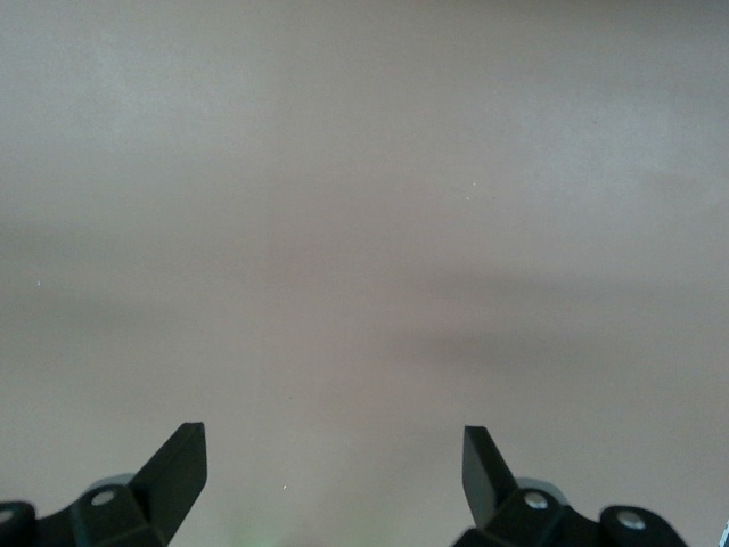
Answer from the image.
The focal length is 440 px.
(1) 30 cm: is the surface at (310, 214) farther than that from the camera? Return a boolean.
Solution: true
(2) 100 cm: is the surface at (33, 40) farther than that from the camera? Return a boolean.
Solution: false
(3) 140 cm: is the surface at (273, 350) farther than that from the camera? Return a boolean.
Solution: false
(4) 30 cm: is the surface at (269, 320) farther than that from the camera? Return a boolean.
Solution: true
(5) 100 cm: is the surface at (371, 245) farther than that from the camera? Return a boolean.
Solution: false
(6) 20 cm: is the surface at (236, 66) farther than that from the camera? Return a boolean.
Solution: true
